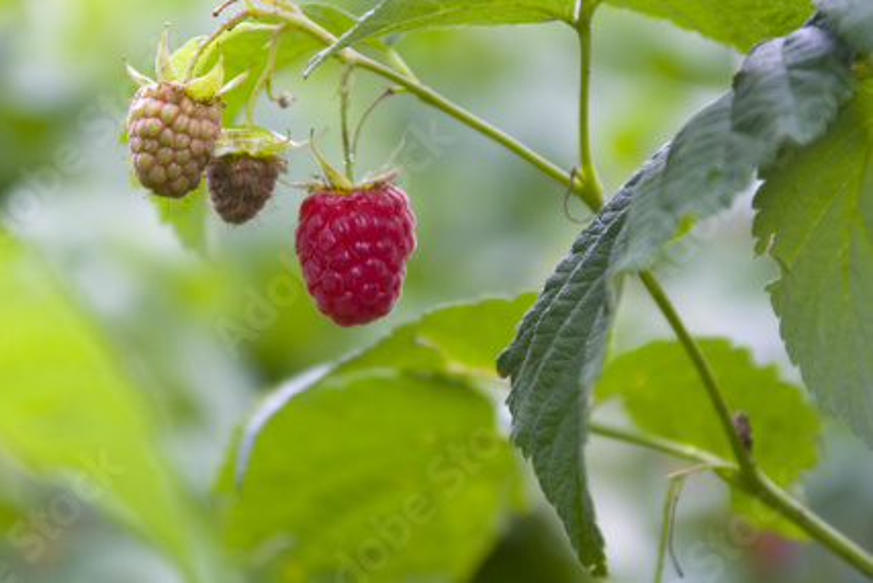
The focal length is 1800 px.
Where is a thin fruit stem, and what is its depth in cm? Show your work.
Position in the image: (661, 444)
Edge pixels: (589, 424), (732, 467)
Size in the image = sqrt((732 - 589)^2 + (467 - 424)^2) = 149 px
Real size ≈ 2.5 cm
Depth = focal length * real size / size in the image = 1800 * 2.5 / 149 = 30.2 cm
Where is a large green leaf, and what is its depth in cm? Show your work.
Position in the image: (567, 369)
Edge pixels: (579, 557), (645, 164)
Size in the image = sqrt((645 - 579)^2 + (557 - 164)^2) = 399 px
Real size ≈ 5.5 cm
Depth = focal length * real size / size in the image = 1800 * 5.5 / 399 = 24.8 cm
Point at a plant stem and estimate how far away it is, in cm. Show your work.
Position in the image: (434, 99)
Edge pixels: (274, 13), (581, 185)
Size in the image = sqrt((581 - 274)^2 + (185 - 13)^2) = 352 px
Real size ≈ 5.5 cm
Depth = focal length * real size / size in the image = 1800 * 5.5 / 352 = 28.1 cm
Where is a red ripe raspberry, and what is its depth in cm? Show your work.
Position in the image: (354, 250)
Edge pixels: (346, 326), (362, 191)
Size in the image = sqrt((362 - 346)^2 + (326 - 191)^2) = 136 px
Real size ≈ 2.3 cm
Depth = focal length * real size / size in the image = 1800 * 2.3 / 136 = 30.4 cm
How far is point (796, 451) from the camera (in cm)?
32.3
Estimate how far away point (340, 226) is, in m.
0.298
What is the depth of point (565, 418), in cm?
24.3
